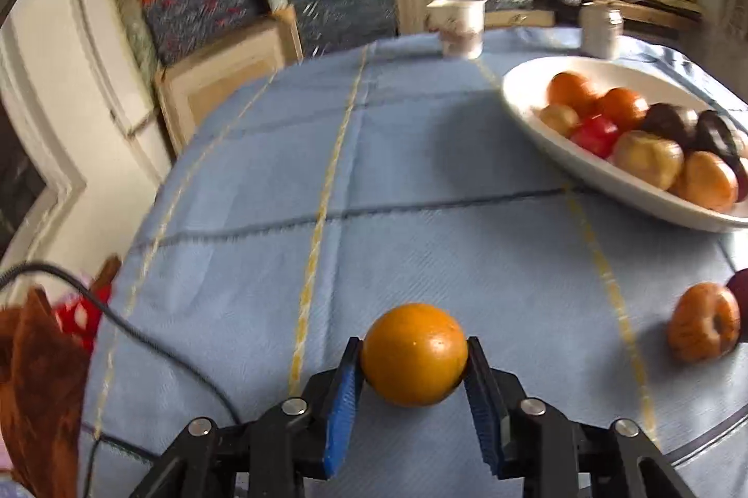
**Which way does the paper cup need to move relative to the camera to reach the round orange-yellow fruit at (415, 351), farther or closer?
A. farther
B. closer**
B.

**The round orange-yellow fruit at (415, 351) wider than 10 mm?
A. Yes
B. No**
A.

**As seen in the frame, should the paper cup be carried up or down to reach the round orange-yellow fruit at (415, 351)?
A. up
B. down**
B.

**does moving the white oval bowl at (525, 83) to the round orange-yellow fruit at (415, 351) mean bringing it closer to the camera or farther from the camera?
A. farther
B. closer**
B.

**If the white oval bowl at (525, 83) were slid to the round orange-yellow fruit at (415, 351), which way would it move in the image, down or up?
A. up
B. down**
B.

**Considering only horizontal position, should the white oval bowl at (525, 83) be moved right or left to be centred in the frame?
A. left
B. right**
A.

